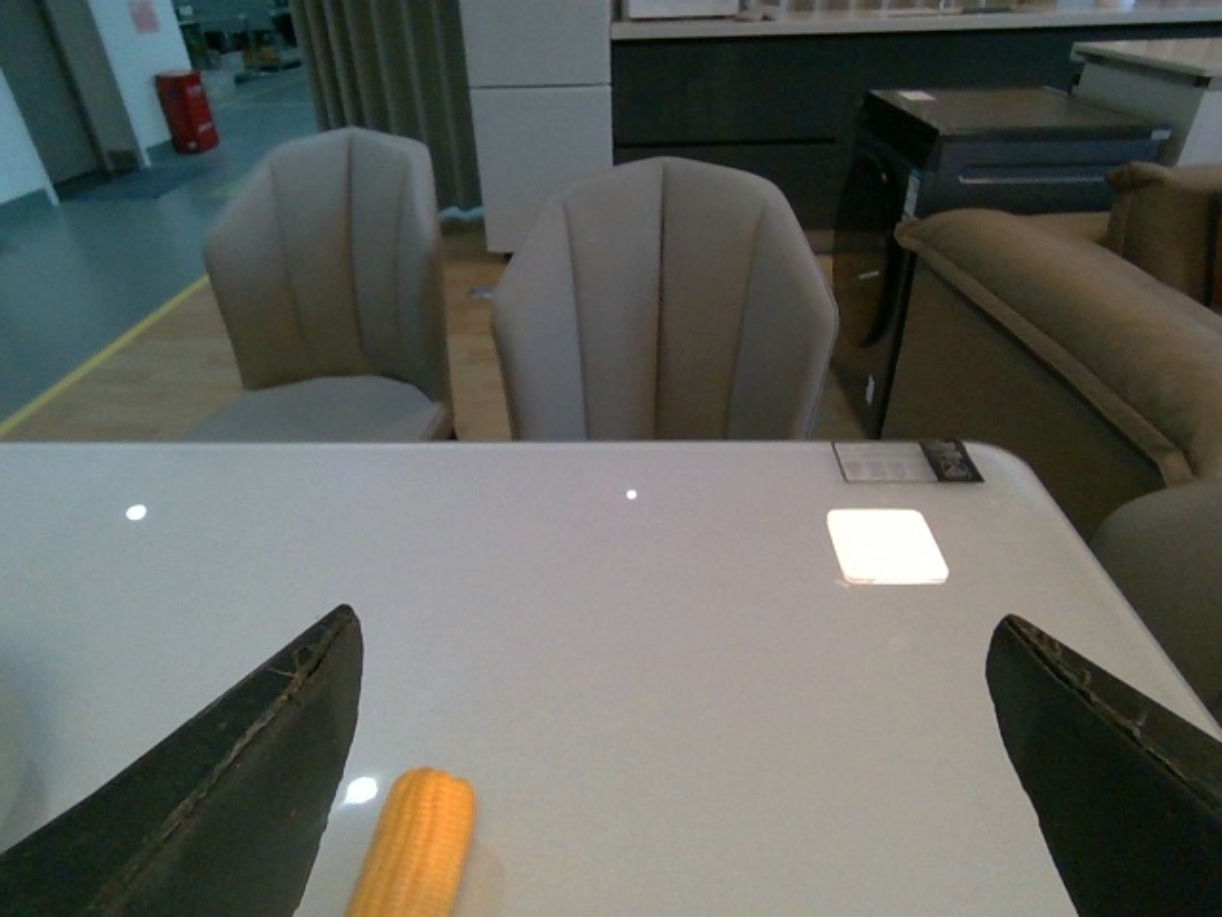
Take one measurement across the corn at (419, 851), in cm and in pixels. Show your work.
True span ≈ 4.9 cm
Opposite edges: (375, 836), (465, 868)
Span in pixels = sqrt((465 - 375)^2 + (868 - 836)^2) = 96 px
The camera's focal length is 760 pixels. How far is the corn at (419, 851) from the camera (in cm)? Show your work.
Depth = focal length * true span / span in pixels = 760 * 4.9 / 96 = 38.8 cm
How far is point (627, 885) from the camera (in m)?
0.42
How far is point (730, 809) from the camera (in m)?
0.47
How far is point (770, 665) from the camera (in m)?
0.57
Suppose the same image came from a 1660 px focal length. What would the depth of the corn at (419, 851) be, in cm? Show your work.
Depth = focal length * true span / span in pixels = 1660 * 4.9 / 96 = 84.7 cm
